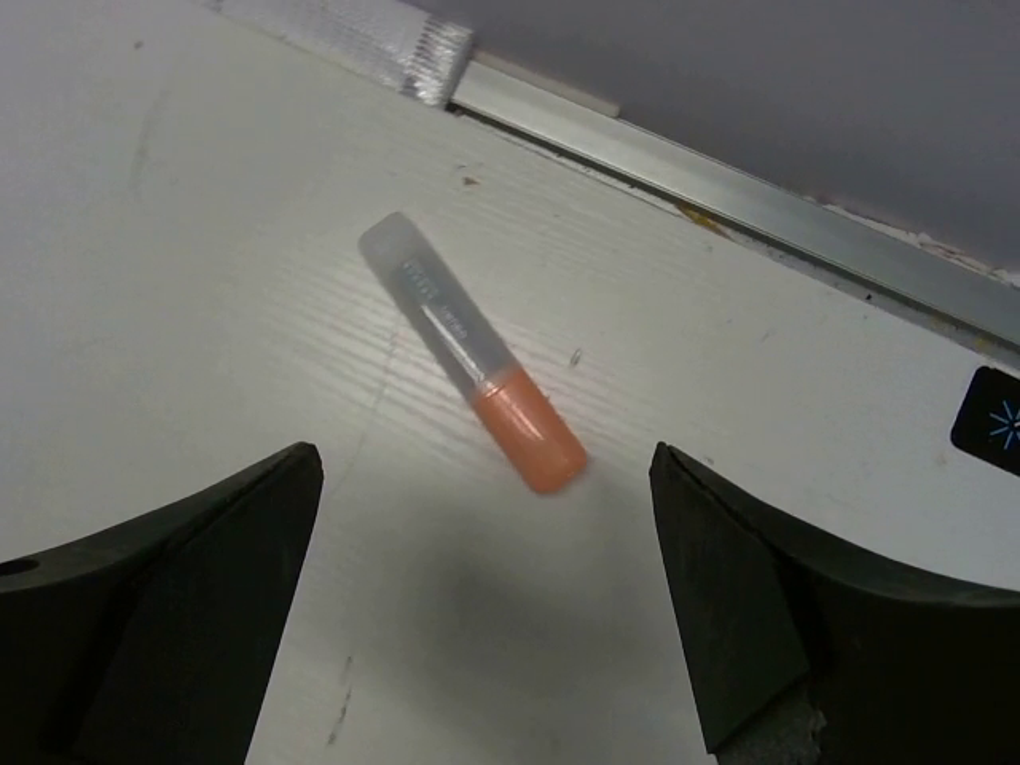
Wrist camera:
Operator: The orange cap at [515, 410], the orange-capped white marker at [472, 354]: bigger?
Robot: The orange-capped white marker
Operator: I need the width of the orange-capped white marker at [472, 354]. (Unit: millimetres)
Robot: 24 millimeters
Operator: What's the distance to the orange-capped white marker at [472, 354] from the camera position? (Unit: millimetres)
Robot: 238 millimeters
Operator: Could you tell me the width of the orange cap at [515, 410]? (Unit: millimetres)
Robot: 24 millimeters
